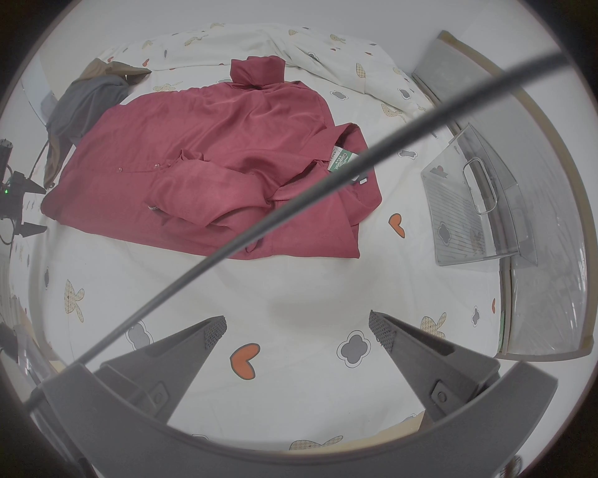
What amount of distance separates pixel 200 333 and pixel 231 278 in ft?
0.36

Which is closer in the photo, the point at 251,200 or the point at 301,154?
the point at 251,200

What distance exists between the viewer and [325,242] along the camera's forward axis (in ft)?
0.56

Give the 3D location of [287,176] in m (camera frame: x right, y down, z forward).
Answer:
(-0.014, -0.076, 0.189)

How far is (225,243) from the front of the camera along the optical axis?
0.527ft

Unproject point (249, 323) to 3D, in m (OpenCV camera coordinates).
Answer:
(-0.055, 0.094, 0.163)

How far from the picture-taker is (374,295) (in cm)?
19.6

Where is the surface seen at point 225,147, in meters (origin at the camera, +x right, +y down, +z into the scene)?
(-0.111, -0.139, 0.211)

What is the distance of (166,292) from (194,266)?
48 mm

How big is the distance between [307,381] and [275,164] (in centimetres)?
26.2

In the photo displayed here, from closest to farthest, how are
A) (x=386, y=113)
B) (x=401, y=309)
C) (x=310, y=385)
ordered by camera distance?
(x=310, y=385) → (x=401, y=309) → (x=386, y=113)

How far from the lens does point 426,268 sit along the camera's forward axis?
0.736 ft

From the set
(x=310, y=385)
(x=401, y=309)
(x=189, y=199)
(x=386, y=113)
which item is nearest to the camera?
(x=189, y=199)

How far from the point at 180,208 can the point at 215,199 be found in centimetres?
3.6

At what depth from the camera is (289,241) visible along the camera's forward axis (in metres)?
0.16

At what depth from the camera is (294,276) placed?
185mm

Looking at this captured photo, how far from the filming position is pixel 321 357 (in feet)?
0.54

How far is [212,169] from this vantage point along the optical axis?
141 millimetres

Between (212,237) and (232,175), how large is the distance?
6.6 cm

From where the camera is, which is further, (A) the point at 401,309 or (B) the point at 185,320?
(A) the point at 401,309

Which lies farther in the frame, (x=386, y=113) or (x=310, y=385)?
(x=386, y=113)

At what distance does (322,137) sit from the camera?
225 millimetres

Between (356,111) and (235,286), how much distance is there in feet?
1.41
